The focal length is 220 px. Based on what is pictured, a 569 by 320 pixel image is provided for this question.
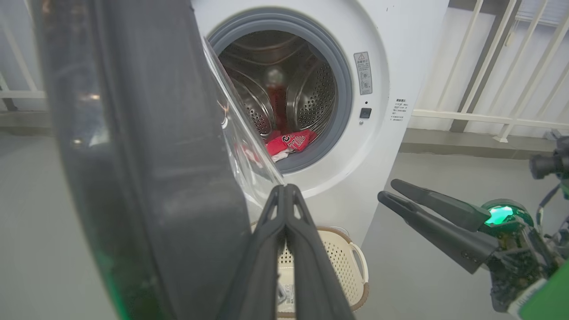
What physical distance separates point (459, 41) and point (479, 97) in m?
0.336

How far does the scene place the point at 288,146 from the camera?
0.548 meters

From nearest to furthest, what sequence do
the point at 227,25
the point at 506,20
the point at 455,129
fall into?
the point at 227,25
the point at 506,20
the point at 455,129

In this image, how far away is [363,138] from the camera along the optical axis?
0.481 meters

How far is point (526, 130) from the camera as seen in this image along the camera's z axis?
1238 millimetres

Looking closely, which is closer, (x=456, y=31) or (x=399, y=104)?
(x=399, y=104)

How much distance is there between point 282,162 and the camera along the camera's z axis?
524 mm

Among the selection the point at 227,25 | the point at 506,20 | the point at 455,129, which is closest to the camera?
the point at 227,25

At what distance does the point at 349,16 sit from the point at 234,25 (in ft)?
0.638

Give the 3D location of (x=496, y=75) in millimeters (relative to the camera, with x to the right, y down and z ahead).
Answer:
(1109, -411, 1075)

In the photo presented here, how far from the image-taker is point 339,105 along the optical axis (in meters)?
0.441

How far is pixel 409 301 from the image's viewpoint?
54.0 cm

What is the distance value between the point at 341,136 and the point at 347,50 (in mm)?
177

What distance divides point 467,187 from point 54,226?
1646mm

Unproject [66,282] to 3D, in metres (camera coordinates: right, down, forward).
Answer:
(-0.590, 0.349, 0.540)

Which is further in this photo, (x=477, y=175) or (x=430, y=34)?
(x=477, y=175)

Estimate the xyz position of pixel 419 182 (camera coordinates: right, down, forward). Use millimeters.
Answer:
(616, 131, 977)

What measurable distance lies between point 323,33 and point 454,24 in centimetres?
107.4

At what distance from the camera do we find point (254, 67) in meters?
0.710

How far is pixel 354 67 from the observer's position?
405mm

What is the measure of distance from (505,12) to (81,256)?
1.902 meters

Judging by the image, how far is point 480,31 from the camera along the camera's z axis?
99.5cm

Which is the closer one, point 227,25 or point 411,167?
point 227,25
